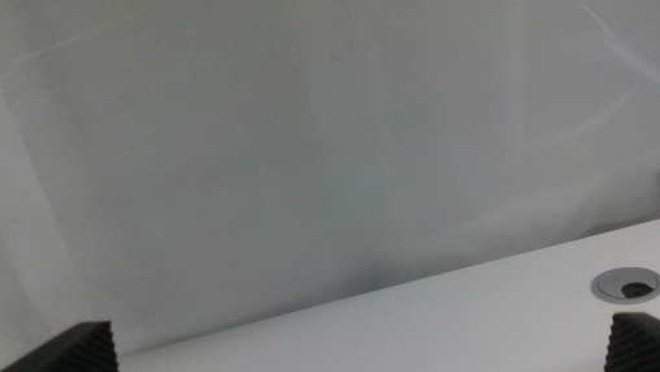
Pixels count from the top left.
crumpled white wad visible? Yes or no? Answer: No
How far away does the spot at pixel (573, 166) sit from the point where this was shot (mm)? Answer: Maybe 624 mm.
Can you measure the round grey grommet at (628, 285) to the spot at pixel (45, 73) (mm)? Answer: Roughly 543 mm in a straight line.
The spot at pixel (48, 299) — depth (mm)? Answer: 599 mm from the camera.
